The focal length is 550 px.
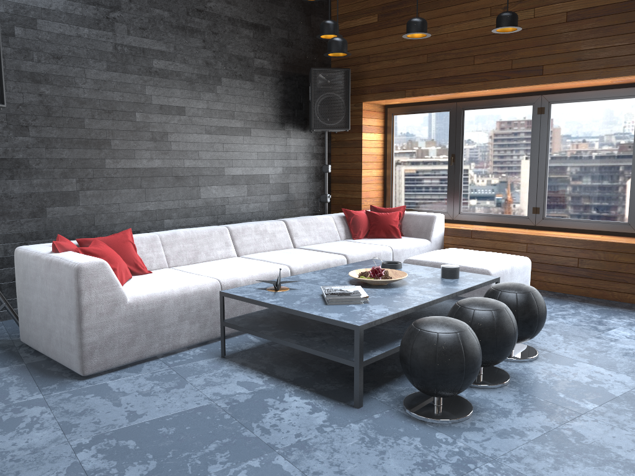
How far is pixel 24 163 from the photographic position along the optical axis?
434cm

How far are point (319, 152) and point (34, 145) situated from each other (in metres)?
3.37

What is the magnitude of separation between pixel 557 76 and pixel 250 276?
340cm

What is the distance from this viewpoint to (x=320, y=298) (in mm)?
3268

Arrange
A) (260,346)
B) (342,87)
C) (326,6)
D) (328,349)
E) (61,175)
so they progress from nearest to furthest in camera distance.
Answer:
(328,349)
(260,346)
(61,175)
(342,87)
(326,6)

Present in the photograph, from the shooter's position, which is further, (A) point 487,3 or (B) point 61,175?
(A) point 487,3

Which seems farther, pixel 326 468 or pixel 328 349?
pixel 328 349

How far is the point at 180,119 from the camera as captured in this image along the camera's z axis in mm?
5349

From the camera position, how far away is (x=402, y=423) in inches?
103

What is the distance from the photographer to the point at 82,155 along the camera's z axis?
4.68 metres

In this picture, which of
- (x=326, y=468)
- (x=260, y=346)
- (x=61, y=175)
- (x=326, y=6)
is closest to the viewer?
(x=326, y=468)

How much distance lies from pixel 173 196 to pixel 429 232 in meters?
2.64

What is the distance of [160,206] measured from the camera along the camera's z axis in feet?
17.3

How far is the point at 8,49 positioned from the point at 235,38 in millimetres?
2255

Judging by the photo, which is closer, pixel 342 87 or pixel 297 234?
pixel 297 234

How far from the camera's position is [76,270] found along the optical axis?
305 cm

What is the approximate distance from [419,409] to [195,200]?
11.6 ft

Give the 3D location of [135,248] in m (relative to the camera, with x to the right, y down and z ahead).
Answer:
(-1.32, 0.08, 4.00)

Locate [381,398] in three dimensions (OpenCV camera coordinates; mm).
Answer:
(338, 849, 2892)

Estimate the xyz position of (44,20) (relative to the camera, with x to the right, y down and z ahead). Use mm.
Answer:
(-2165, -1714, 4359)

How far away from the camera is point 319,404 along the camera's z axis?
2819mm

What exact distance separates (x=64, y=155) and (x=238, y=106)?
76.3 inches

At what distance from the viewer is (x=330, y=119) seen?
624cm
